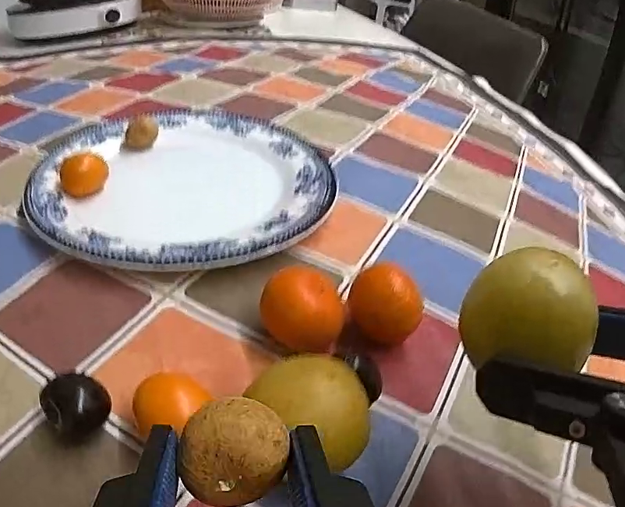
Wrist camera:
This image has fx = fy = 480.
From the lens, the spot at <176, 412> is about 0.163 m away.
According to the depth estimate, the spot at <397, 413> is 0.209 m from the camera.
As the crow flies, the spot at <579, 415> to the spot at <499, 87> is 0.769 m.
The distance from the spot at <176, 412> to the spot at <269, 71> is 0.501 m.
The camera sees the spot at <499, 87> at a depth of 0.751 m.
